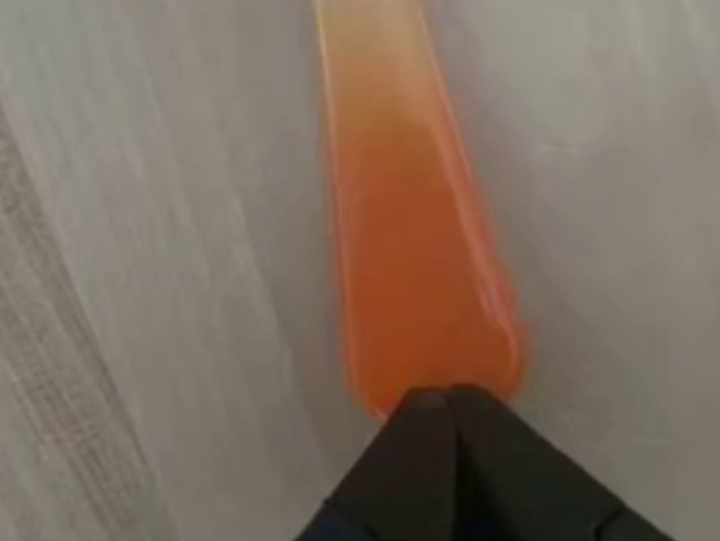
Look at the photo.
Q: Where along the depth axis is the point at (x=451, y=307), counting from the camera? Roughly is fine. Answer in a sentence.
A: In camera coordinates, the point at (x=451, y=307) has a depth of 0.10 m.
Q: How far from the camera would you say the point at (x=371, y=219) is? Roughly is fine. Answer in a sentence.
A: The camera depth at the point at (x=371, y=219) is 0.10 m.
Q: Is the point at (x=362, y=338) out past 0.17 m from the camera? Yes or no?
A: No
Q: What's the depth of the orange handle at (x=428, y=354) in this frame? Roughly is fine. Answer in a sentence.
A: The orange handle at (x=428, y=354) lies at roughly 0.10 m from the camera.
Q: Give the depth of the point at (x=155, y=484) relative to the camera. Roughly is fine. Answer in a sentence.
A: In camera coordinates, the point at (x=155, y=484) has a depth of 0.10 m.
